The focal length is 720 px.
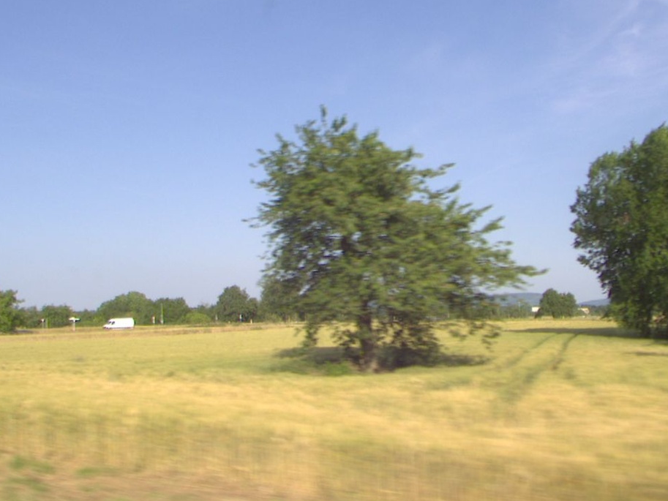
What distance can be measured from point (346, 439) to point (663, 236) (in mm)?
45148

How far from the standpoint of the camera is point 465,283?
25060 mm

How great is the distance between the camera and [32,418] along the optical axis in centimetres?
955

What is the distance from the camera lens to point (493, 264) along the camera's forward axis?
25.1m

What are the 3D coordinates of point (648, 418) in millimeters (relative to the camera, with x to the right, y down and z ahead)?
(4217, 2159, 9443)

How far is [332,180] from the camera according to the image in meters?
22.7

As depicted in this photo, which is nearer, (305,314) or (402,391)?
(402,391)

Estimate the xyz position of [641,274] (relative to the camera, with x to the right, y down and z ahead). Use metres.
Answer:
(21.29, 1.65, 49.79)

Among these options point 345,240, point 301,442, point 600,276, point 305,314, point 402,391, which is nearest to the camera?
point 301,442

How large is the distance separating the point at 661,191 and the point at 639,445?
46.0 m

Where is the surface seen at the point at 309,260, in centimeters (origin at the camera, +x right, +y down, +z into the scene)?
(-94, 37, 2796)

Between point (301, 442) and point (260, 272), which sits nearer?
point (301, 442)

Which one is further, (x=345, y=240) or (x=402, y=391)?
(x=345, y=240)

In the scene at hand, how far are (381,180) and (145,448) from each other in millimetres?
15948

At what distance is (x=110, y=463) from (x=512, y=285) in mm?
17982

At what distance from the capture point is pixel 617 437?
24.4ft

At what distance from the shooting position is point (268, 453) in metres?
7.50

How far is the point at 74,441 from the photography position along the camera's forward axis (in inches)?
355

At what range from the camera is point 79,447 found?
352 inches

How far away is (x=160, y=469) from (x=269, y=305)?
18.2m

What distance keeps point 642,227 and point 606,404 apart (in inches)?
1588

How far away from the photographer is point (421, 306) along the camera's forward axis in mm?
24046

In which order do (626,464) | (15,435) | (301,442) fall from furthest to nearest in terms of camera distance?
(15,435)
(301,442)
(626,464)
